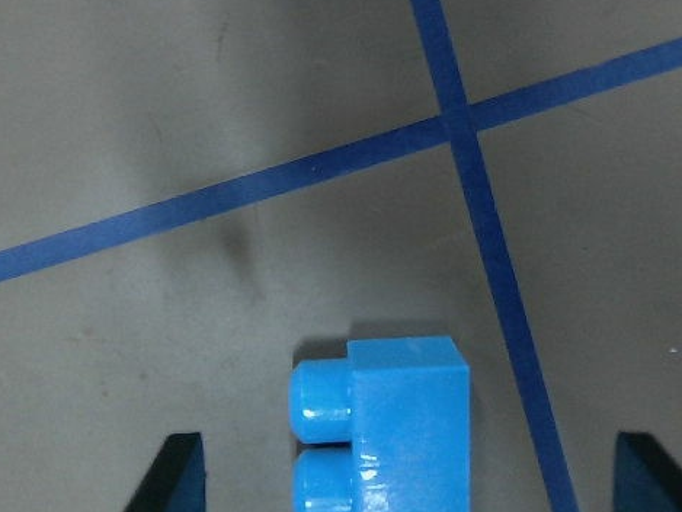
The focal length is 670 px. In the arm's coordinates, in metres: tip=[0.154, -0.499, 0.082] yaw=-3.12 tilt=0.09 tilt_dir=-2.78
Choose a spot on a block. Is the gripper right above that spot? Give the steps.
Block: pixel (391, 403)
Spot straight below the gripper: (388, 371)
Error right in the picture ≈ 0.001 m
Error up in the picture ≈ -0.010 m
Picture right, in the arm's axes = (cos(yaw), sin(yaw)) = (cos(-3.12), sin(-3.12)) = (-1.000, -0.022)
Picture up, in the arm's axes = (-sin(yaw), cos(yaw)) = (0.022, -1.000)
Move = error right · picture right + error up · picture up = 0.001 · (-1.000, -0.022) + (-0.010) · (0.022, -1.000) = (-0.001, 0.010) m
Goal = tip + move = (0.154, -0.499) + (-0.001, 0.010) = (0.153, -0.489) m
Length of the move = √((-0.001)² + 0.010²) = 0.010 m
Lined up (within 0.02 m)? 0.010 < 0.02, so yes
